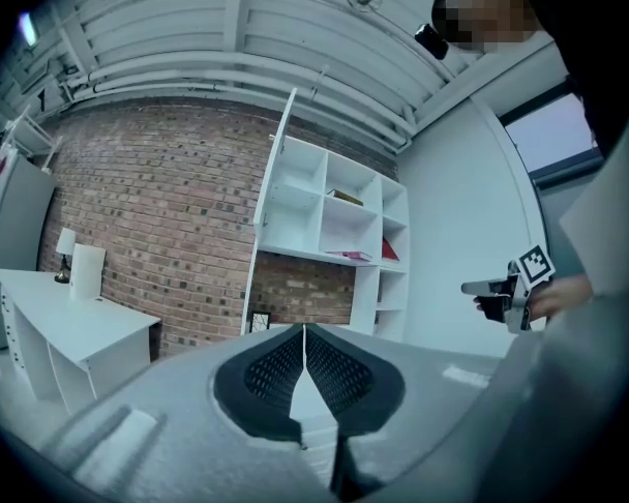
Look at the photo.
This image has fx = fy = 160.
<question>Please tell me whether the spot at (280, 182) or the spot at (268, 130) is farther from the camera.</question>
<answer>the spot at (268, 130)</answer>
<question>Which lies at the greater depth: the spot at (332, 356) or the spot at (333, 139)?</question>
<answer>the spot at (333, 139)</answer>
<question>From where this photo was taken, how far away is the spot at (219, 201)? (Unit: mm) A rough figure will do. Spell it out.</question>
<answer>eight hundred eighty-five millimetres</answer>
